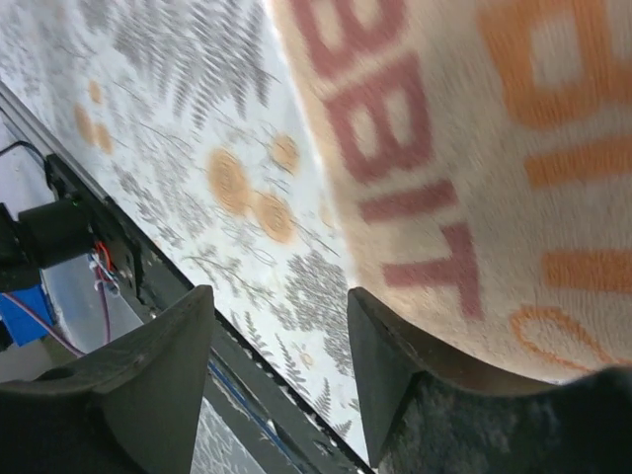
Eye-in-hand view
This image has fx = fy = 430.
The photo places the spot at pixel (484, 207) at a depth of 139 millimeters.
distance from the spot at pixel (0, 48) to the spot at pixel (484, 207) is roughly 588 millimeters
From where the picture was taken, the spot at pixel (0, 48) is about 479 millimeters away.
The distance between the lens and the spot at pixel (168, 333) is 95 millimeters.
The spot at pixel (414, 24) appears at a camera distance of 132 millimeters.
The spot at pixel (252, 382) is more remote from the camera than the spot at pixel (552, 184) by 200 millimeters.
The spot at pixel (133, 115) lies at roughly 303 millimeters from the camera.
